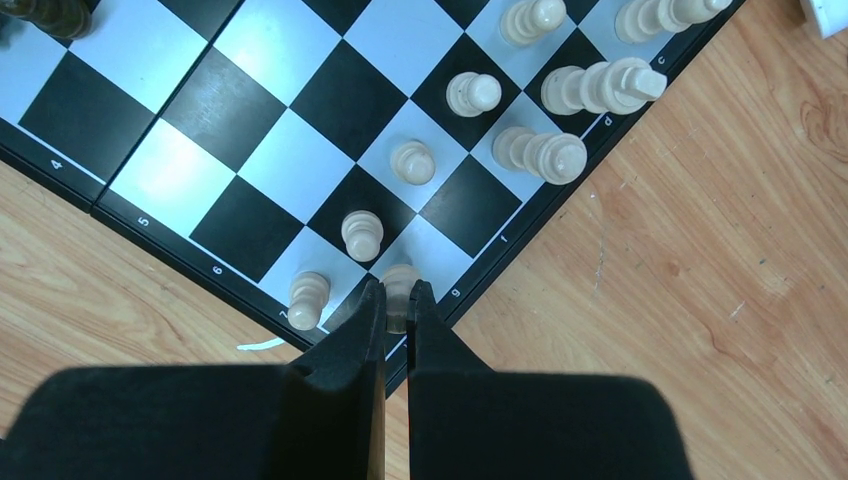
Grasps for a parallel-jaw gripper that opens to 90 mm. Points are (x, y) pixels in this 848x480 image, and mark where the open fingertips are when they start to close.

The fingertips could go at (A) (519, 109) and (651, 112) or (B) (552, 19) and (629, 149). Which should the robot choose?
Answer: B

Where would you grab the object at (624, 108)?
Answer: [[566, 125], [615, 52]]

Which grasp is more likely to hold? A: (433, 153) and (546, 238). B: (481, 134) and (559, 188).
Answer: B

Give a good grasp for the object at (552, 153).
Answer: [[471, 103], [580, 196]]

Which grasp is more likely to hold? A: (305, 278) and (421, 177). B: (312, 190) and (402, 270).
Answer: B

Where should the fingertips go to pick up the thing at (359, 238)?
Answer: [[312, 230], [408, 224]]

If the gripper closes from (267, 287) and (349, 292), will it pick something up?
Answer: Yes

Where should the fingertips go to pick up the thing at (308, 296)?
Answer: [[292, 242], [320, 340]]

